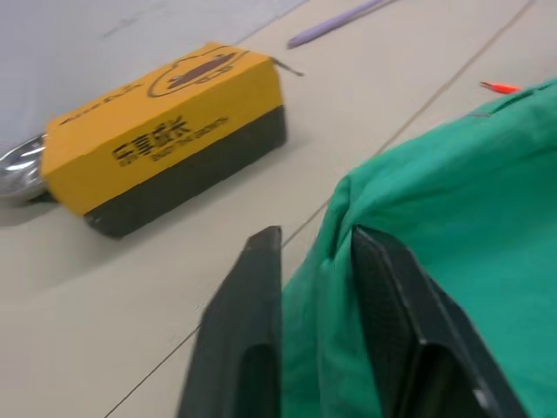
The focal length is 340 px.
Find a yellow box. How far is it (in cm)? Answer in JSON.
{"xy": [157, 144], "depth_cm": 27.5}
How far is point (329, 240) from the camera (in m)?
0.10
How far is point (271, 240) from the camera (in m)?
0.08
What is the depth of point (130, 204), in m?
0.29
